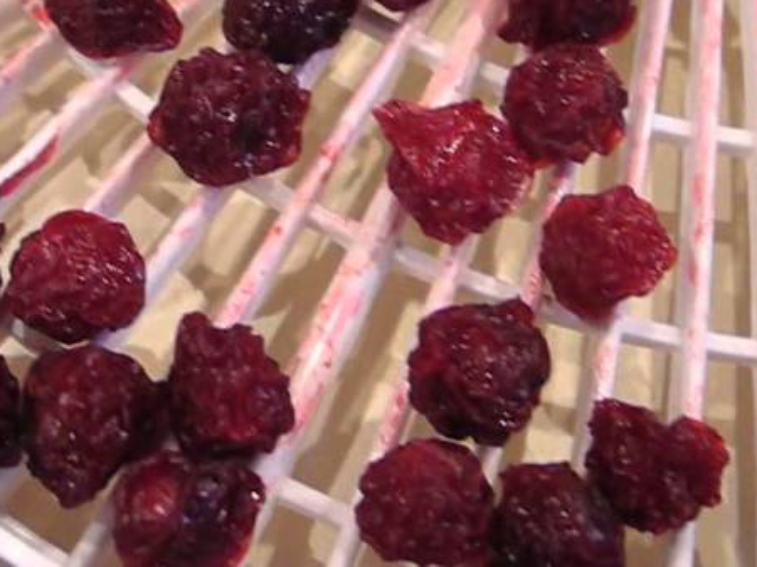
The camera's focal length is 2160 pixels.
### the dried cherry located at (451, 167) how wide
Approx. 14 mm.

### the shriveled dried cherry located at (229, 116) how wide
Approx. 14 mm.

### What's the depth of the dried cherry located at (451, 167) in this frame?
Approx. 234 mm.

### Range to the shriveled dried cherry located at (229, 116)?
Approx. 235 mm.

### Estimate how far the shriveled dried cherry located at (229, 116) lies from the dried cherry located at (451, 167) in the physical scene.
Approx. 25 mm.

